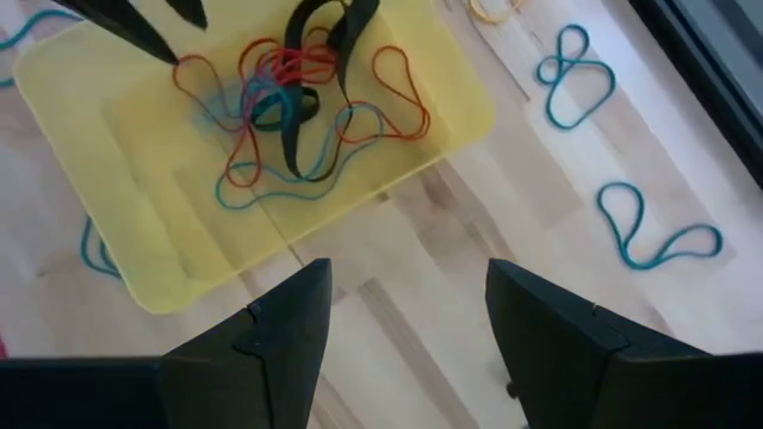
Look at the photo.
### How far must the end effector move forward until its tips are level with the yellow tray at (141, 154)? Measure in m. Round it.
Estimated 0.20 meters.

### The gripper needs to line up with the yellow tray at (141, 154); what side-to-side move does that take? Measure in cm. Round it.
That's 19 centimeters left.

